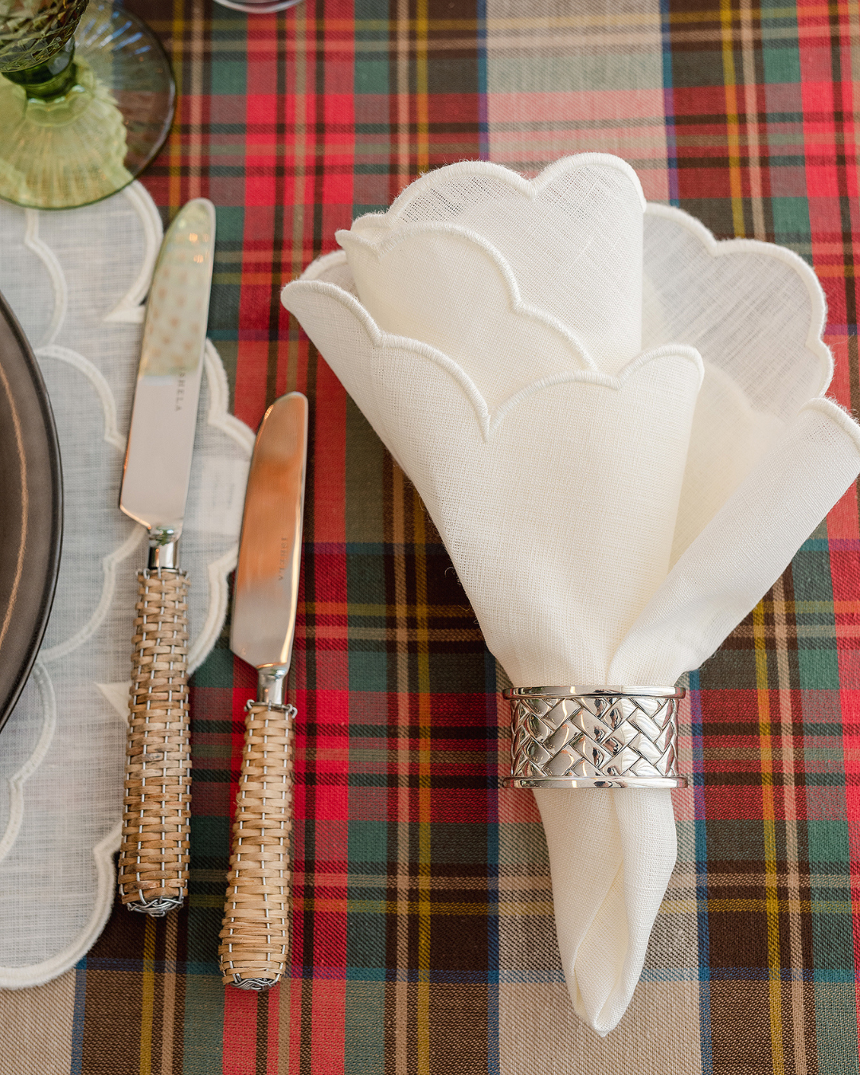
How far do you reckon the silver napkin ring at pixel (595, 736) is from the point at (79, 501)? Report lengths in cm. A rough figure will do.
approx. 20 centimeters
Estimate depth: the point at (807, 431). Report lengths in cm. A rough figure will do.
approx. 33 centimeters
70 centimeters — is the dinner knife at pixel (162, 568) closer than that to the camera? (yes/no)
yes
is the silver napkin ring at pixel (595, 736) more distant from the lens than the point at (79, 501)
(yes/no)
no
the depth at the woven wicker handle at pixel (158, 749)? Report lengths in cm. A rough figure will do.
approx. 37 centimeters
